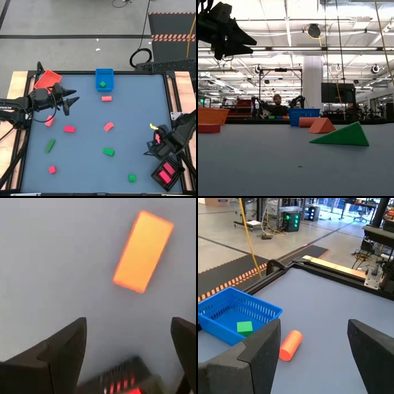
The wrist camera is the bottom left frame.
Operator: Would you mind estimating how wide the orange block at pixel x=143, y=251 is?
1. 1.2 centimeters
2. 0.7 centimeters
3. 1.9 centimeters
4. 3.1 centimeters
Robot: 4
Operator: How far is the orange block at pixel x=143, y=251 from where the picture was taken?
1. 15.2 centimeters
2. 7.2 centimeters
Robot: 1
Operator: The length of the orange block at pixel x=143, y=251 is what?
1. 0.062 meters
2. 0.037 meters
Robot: 1
